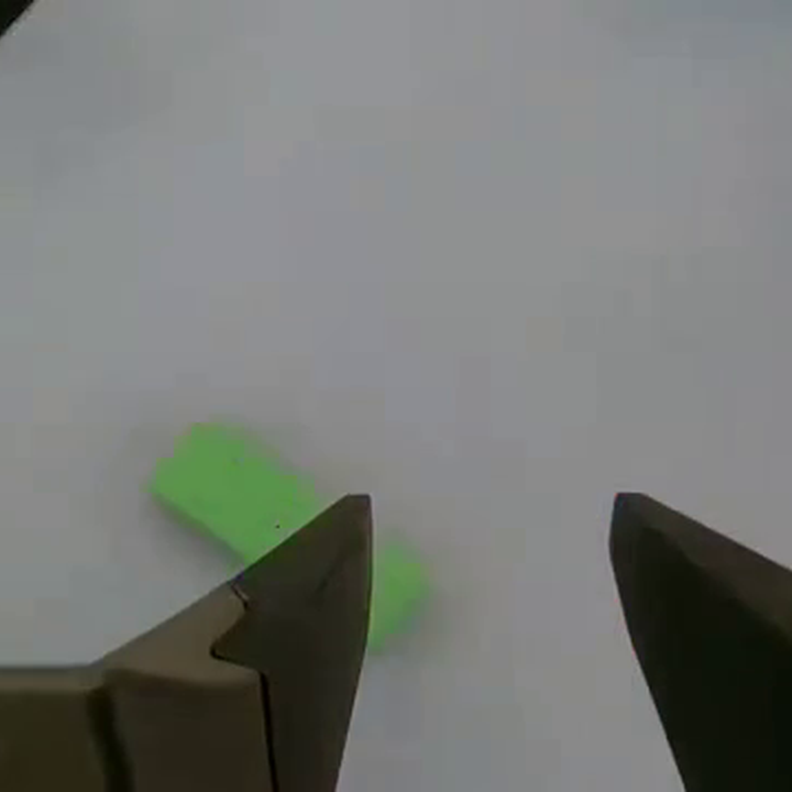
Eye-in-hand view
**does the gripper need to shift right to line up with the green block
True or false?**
false

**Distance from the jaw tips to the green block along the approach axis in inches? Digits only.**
3.0

